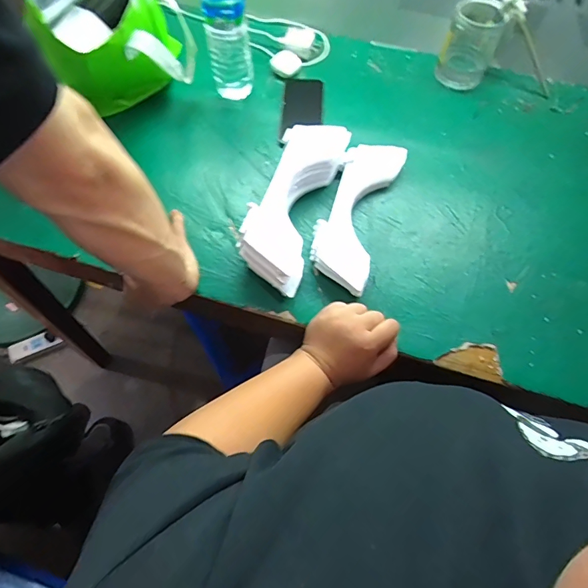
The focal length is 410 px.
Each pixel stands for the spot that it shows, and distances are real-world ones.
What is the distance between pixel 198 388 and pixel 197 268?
77.3 centimetres

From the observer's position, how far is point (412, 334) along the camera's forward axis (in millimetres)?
531

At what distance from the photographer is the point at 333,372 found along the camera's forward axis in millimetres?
486

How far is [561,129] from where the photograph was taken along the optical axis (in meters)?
0.71

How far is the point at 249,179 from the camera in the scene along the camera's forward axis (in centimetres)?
62.4

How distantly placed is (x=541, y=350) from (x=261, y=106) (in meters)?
0.56

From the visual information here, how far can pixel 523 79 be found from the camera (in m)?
0.75

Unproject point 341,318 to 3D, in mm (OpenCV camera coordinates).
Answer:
(56, 29, 489)

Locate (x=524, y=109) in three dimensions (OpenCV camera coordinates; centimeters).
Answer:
(40.7, -32.6, 73.5)

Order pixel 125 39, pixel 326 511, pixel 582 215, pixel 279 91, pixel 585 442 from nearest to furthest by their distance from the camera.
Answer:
pixel 326 511, pixel 585 442, pixel 125 39, pixel 582 215, pixel 279 91

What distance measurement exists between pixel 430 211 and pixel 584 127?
1.120 ft

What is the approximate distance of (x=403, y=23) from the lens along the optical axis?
75.7 centimetres

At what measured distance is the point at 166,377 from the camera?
1.24m

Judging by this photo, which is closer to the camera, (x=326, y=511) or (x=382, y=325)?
(x=326, y=511)

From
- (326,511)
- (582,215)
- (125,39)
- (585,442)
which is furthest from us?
(582,215)

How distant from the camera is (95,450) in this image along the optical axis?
105.5cm

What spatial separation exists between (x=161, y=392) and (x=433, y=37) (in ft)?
3.63

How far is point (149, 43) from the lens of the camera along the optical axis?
549mm

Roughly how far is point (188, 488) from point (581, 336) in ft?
1.75

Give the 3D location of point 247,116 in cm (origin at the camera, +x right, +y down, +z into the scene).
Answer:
(-7.8, -29.6, 68.7)

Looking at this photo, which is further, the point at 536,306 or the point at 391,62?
the point at 391,62

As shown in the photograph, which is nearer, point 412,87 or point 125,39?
point 125,39

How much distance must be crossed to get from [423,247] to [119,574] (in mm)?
521
